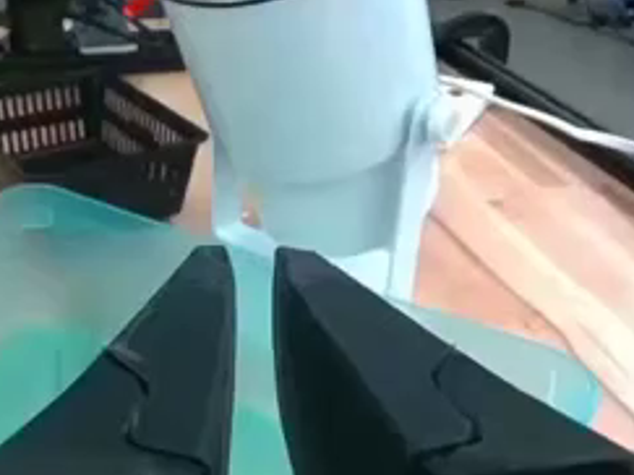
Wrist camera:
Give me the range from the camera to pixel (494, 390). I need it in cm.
7.2 centimetres.
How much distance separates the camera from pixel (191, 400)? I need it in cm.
Close to 6.8 centimetres.
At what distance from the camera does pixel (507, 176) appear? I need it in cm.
The depth is 58.5 centimetres.
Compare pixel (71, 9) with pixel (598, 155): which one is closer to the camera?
Pixel (598, 155).
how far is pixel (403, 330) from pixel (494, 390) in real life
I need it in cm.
About 1.3 centimetres, straight-line.
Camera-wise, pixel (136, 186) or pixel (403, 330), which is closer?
Pixel (403, 330), it seems.
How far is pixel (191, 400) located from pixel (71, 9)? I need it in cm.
They're about 72.8 centimetres apart.
